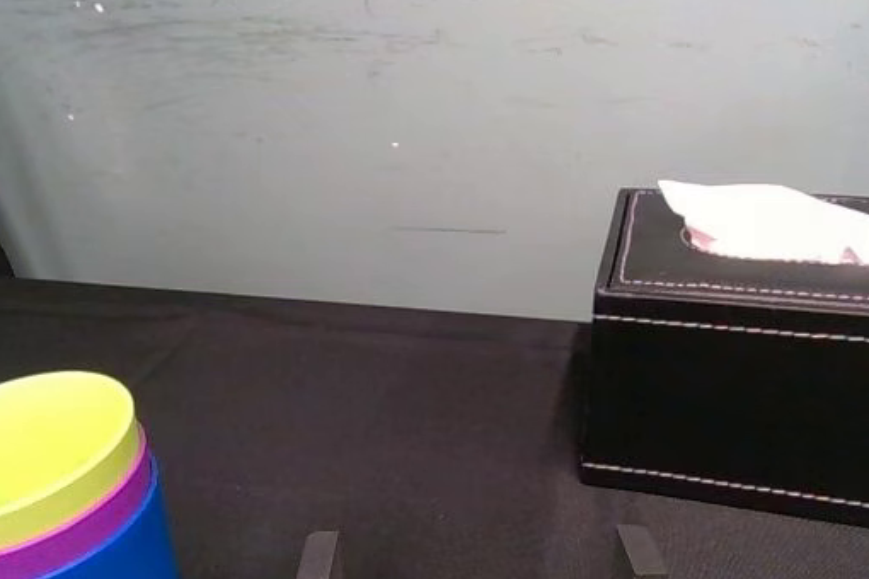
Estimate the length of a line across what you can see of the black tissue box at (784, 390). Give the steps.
Real size ≈ 10.1 cm
Edges: (765, 509), (805, 264)
Size in the image = √((805 - 765)² + (509 - 264)²) = 248 px
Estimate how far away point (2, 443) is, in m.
0.199
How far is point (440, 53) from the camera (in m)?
0.616
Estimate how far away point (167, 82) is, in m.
0.714
